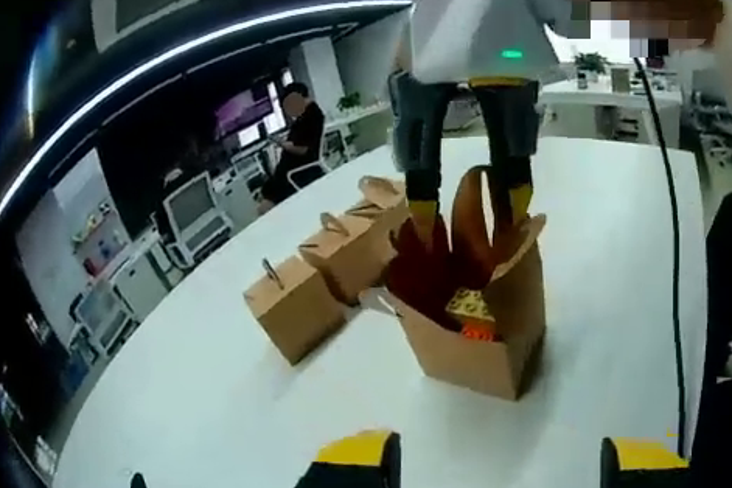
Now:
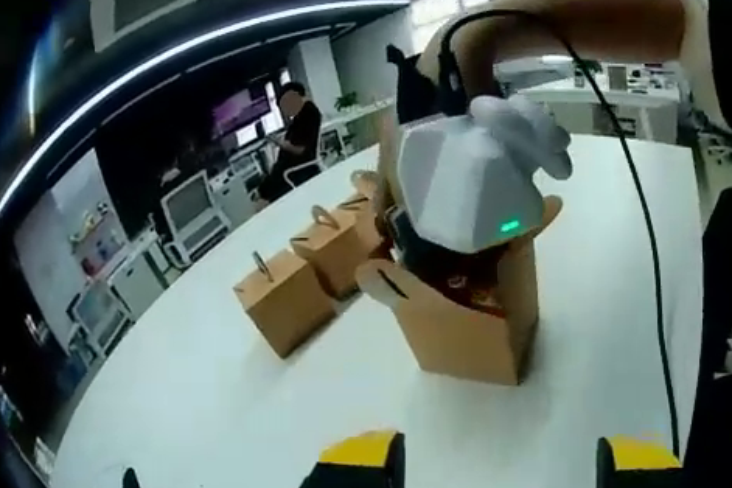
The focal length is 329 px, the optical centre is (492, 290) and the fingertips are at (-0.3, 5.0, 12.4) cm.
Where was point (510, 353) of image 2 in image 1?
[510, 372]
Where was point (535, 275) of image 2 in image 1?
[543, 284]
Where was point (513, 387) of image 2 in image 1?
[514, 401]
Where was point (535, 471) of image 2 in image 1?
[538, 481]
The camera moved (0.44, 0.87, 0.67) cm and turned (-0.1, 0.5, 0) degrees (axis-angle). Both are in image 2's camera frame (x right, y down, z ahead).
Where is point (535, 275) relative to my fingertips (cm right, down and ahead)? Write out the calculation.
In image 1: (543, 284)
Lens distortion: small
Corrected for the turn = (543, 284) rotated by (0.1, -0.5, 0) degrees = (540, 283)
Disparity in y = 283 − 275 = 8 px, too small to triangulate
Estimated depth ≈ 30.4 cm
Right of the camera = (x − centre x) × depth ÷ focal length = (535 − 492) × 30.4 ÷ 329 = 4.0 cm
Down from the camera = (y − centre y) × depth ÷ focal length = (275 − 290) × 30.4 ÷ 329 = -1.4 cm
From the fingertips = (right, down, depth) − fingertips = (4.0, -1.4, 30.4) − (-0.3, 5.0, 12.4) = (4.3, -6.4, 18.0) cm
Is that point where the fingertips would close? no
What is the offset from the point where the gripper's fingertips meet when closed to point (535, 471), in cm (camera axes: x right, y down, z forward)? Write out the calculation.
In image 1: (538, 481)
Lens distortion: too large to triangulate
Estimated depth ≈ 21.5 cm
Right of the camera ≈ 3.2 cm
Down from the camera ≈ 13.4 cm
From the fingertips = (right, down, depth) − fingertips = (3.2, 13.4, 21.5) − (-0.3, 5.0, 12.4) = (3.5, 8.4, 9.1) cm
Is that point where the fingertips would close? no
